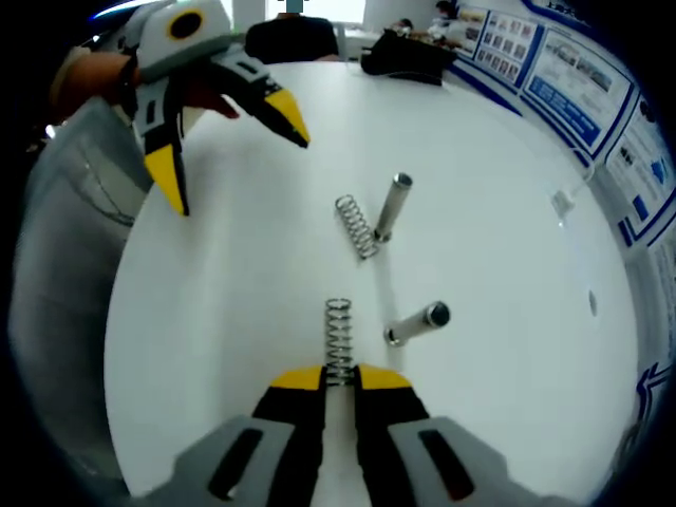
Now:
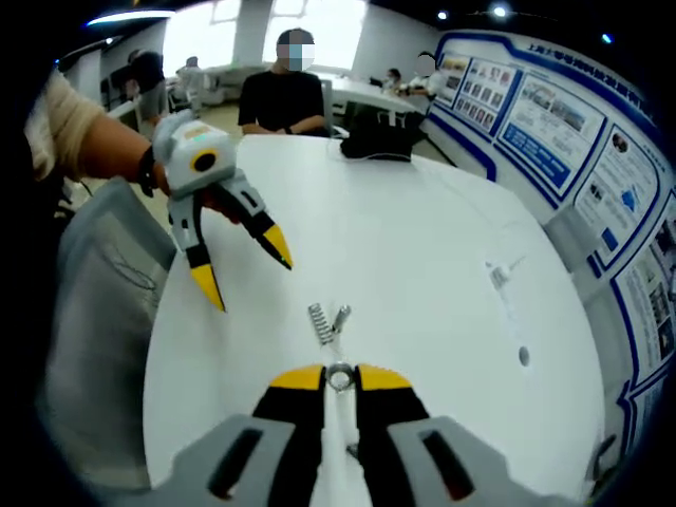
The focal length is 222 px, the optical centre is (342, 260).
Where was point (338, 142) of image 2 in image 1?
[357, 63]
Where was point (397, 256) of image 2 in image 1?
[450, 157]
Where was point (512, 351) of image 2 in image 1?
[581, 294]
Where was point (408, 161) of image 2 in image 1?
[438, 84]
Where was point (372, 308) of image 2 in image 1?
[430, 212]
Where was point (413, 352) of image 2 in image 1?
[493, 278]
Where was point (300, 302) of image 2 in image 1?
[322, 200]
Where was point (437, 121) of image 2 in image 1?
[457, 72]
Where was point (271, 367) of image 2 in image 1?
[273, 301]
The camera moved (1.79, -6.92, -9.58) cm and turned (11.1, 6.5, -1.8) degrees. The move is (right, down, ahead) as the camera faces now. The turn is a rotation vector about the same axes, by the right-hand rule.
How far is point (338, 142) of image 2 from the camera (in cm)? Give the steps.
Match in image 1: (357, 63)
Lens distortion: too large to triangulate
Estimated depth ≈ 62.8 cm
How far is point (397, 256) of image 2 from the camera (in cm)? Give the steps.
Match in image 1: (450, 157)
Lens distortion: too large to triangulate
Estimated depth ≈ 36.5 cm
